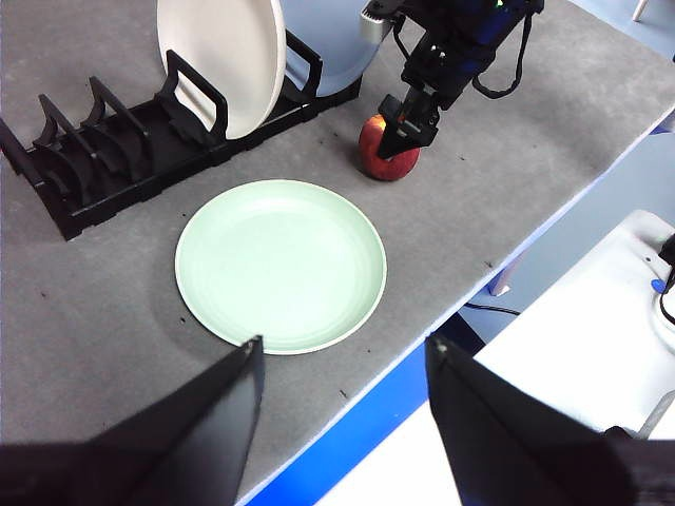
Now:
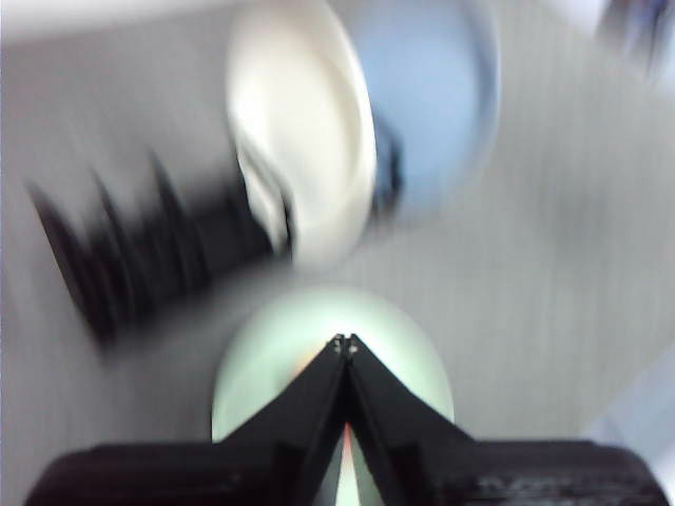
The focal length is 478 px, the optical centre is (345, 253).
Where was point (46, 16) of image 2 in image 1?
out of view
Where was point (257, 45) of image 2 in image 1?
out of view
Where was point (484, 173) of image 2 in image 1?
[399, 62]
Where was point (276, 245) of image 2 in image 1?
[214, 129]
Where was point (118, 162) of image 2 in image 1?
[51, 82]
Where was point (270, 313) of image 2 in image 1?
[218, 191]
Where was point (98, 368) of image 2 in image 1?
[65, 247]
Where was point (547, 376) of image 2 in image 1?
[467, 215]
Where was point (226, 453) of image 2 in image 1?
on the gripper
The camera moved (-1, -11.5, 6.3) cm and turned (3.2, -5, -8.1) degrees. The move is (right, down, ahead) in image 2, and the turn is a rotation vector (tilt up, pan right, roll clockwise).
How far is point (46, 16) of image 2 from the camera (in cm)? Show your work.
Same point in image 1: out of view, so can't triangulate
Estimated depth ~ 66.6 cm
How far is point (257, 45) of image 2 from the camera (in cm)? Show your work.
Same point in image 1: out of view, so can't triangulate
Estimated depth ~ 46.1 cm
